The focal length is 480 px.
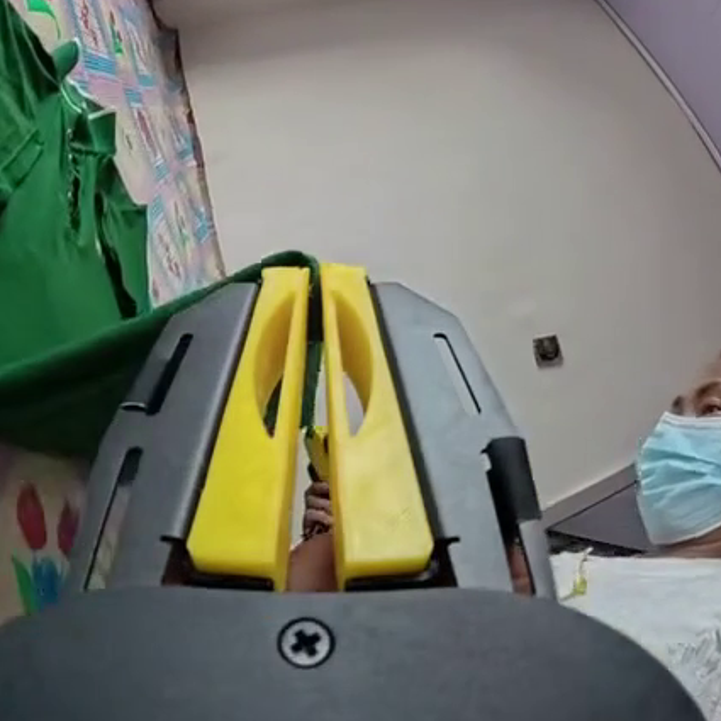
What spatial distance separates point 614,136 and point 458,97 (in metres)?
0.814

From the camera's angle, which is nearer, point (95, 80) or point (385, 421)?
point (385, 421)

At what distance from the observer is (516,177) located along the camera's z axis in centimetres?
193.3

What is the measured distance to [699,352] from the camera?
1856mm

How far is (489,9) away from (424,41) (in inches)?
19.45

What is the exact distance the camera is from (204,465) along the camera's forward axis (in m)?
0.076

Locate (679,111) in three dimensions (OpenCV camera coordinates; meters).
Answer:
(1.782, -1.260, 2.040)

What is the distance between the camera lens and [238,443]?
79mm

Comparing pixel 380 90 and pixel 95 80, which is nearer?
pixel 95 80

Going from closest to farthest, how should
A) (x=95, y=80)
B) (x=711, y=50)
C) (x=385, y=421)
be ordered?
(x=385, y=421), (x=95, y=80), (x=711, y=50)

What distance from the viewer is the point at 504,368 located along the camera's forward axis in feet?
5.934

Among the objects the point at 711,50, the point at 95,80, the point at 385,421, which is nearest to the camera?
the point at 385,421

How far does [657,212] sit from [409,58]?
1.412 metres

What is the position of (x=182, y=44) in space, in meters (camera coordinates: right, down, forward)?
(-0.910, -1.596, 1.977)

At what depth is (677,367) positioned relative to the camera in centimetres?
184.3

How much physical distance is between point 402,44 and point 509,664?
2531 mm

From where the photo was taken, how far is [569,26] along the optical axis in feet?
6.881

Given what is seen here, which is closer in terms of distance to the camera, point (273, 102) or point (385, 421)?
point (385, 421)

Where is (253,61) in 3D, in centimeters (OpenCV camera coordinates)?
(-51.0, -143.6, 197.2)

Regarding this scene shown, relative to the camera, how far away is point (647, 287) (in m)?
1.889

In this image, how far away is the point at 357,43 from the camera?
2008 mm

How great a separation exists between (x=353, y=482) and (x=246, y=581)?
2.2cm

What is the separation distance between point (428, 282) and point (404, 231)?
233mm
